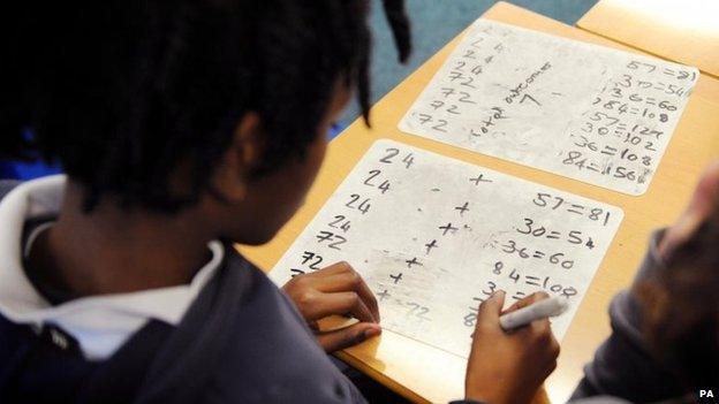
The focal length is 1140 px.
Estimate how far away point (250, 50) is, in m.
0.738
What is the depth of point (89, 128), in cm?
74.6
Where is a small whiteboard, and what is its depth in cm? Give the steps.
Position in the image: (453, 241)
Opposite edges: (301, 234), (605, 251)
Apparent size = √((605 − 301)² + (251 − 234)²) = 304 px
Physical size ≈ 29.0 cm
Distance from the camera = focal length × physical size / apparent size = 1140 × 29.0 / 304 = 108.8 cm
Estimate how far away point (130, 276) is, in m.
0.832
